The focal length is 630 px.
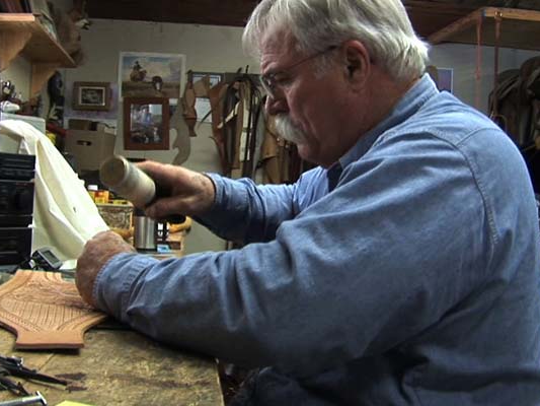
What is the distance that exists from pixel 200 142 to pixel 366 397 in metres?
4.07

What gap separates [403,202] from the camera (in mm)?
799

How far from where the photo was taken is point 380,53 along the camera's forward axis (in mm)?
1027

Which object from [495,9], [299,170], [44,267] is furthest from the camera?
[299,170]

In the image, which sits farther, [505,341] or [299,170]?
[299,170]

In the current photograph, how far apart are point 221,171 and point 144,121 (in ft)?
2.29

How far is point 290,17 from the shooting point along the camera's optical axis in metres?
1.06

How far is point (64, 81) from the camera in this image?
181 inches

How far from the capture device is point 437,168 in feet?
2.71

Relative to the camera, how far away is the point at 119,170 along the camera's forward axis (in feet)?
3.61

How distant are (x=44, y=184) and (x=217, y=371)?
173 centimetres

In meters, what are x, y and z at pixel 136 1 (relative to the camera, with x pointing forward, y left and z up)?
(4.37, 0.94, 1.41)

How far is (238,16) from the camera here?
4658 millimetres

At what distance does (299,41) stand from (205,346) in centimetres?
53

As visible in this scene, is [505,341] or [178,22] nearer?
[505,341]

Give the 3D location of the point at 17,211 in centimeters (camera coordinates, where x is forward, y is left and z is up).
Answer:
(186, 76, -3)

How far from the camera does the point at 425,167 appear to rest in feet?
2.72

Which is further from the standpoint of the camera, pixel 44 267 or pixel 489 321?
pixel 44 267

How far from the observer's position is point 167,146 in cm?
480

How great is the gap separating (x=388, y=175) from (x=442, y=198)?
75 millimetres

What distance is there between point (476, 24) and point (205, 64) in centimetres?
197

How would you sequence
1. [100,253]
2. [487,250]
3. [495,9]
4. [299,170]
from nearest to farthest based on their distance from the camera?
[487,250] < [100,253] < [495,9] < [299,170]

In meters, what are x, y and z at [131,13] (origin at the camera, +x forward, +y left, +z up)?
(4.61, 1.03, 1.40)
